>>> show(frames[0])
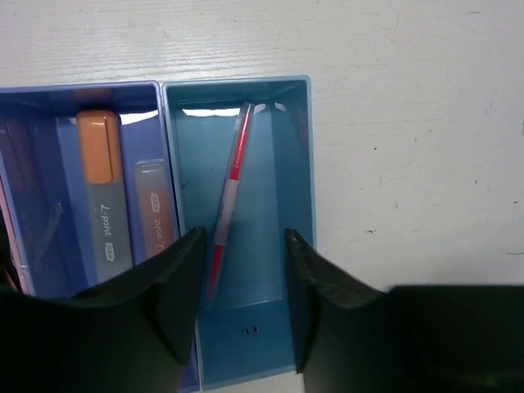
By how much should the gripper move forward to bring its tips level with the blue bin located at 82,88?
Approx. 4.8cm
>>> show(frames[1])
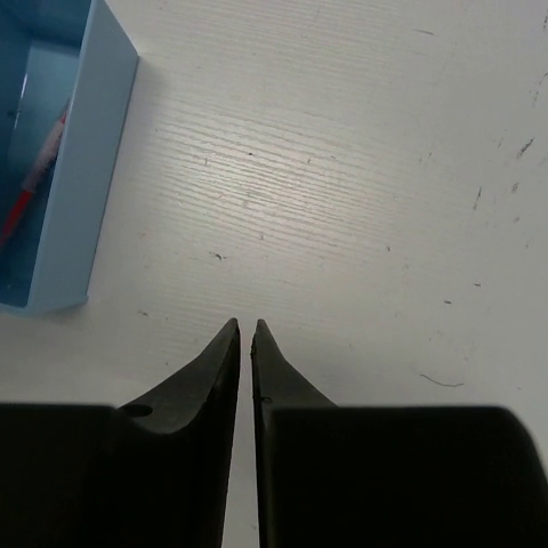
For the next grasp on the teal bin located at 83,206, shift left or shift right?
Left
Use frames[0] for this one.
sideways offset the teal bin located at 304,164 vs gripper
Right by 3.3cm
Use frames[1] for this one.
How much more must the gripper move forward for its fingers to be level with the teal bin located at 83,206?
Approx. 11.4cm
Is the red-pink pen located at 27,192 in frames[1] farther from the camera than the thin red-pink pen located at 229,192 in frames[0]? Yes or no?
Yes
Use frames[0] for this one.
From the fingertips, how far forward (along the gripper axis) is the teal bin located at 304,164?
Approx. 4.8cm
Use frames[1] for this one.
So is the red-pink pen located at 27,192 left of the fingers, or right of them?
Left
